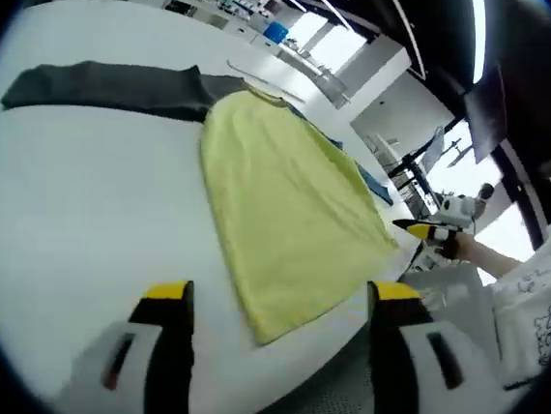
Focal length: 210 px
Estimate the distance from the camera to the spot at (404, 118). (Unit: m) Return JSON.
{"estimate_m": 4.0}
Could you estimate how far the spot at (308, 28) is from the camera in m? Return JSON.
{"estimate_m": 4.6}
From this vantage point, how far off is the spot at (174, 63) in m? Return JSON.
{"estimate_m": 0.3}
